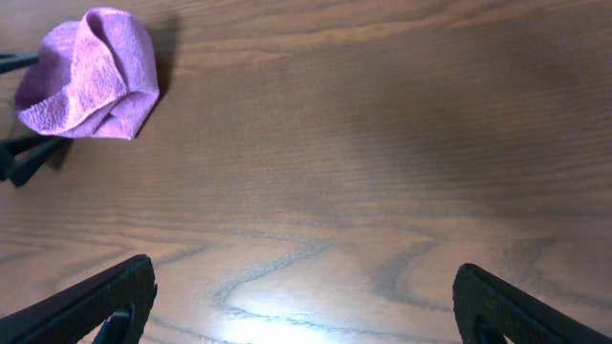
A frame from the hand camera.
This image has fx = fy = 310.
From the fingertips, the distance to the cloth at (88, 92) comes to 29.9 centimeters.
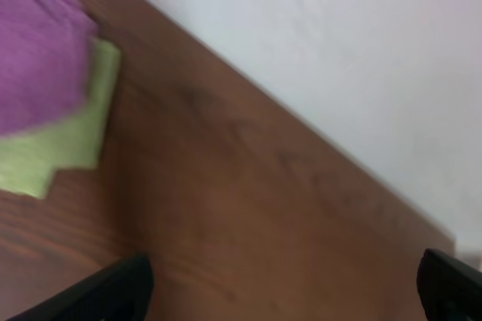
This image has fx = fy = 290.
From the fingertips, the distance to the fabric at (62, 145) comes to 27.7 centimeters.
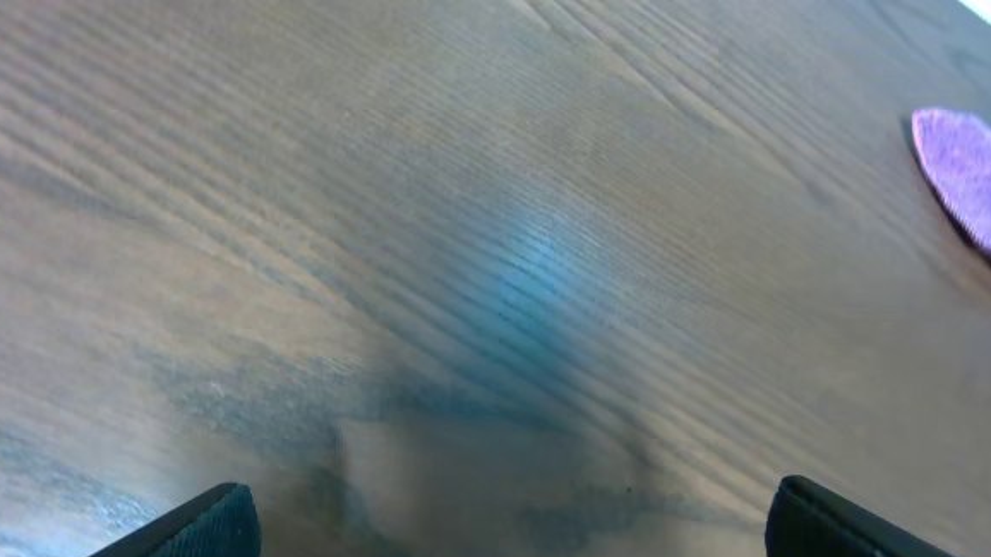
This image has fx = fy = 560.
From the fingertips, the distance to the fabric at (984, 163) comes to 44.6 centimeters.
